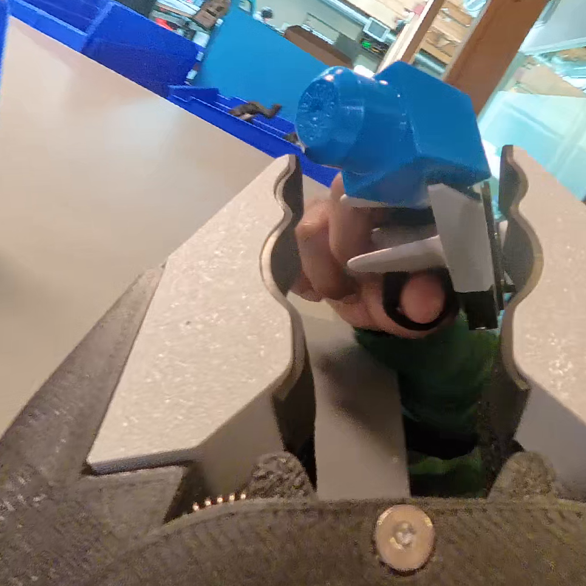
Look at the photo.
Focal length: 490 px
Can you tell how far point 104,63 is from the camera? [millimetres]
The distance between the lens and point 104,63 is 695 mm.
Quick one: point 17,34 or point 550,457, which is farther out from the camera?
Seen from the camera, of point 550,457 and point 17,34 the further one is point 17,34.
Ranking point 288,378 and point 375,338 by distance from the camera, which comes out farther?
Of point 288,378 and point 375,338, the more distant from the viewpoint is point 375,338.
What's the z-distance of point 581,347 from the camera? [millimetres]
From where the picture was taken, point 581,347 is about 70 mm away.
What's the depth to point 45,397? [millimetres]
Point 45,397 sits 82 mm from the camera.
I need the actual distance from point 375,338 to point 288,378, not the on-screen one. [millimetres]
In the real scene, point 375,338 and point 288,378 are separated by 276 mm, point to point.
